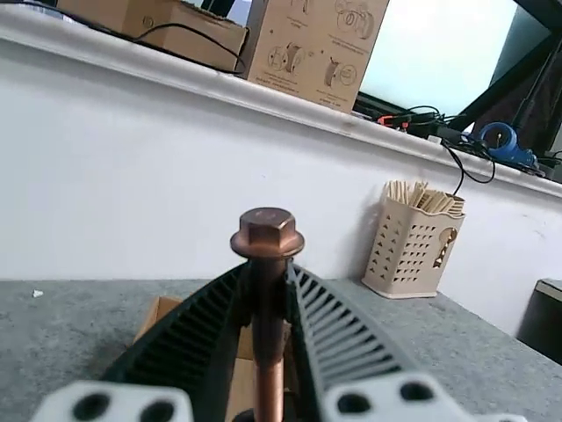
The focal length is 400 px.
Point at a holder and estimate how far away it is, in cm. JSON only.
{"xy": [413, 251], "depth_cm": 68.0}
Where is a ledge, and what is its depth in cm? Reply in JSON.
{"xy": [176, 78], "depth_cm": 43.0}
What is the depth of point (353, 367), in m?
0.080
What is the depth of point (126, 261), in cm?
49.0
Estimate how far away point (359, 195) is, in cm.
66.7
